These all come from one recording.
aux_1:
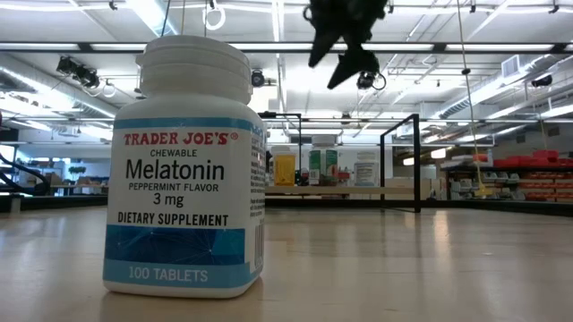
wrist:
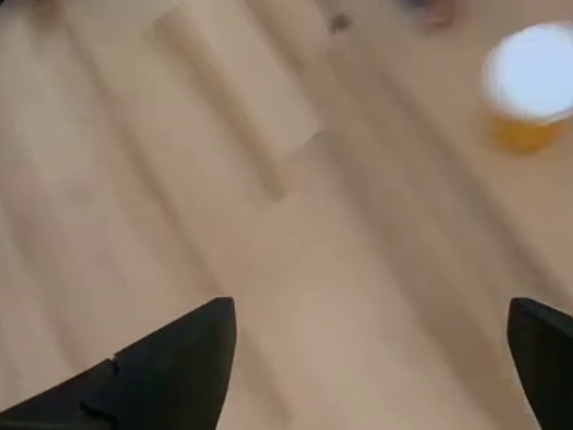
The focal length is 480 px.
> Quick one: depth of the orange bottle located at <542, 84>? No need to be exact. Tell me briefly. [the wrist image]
Roughly 210 millimeters.
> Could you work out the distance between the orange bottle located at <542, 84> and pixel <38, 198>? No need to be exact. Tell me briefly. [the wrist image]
Best guess: 405 millimeters.
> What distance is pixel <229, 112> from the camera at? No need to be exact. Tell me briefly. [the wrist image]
Approximately 392 millimeters.
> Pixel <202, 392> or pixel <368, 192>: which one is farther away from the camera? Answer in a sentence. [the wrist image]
Pixel <368, 192> is farther.
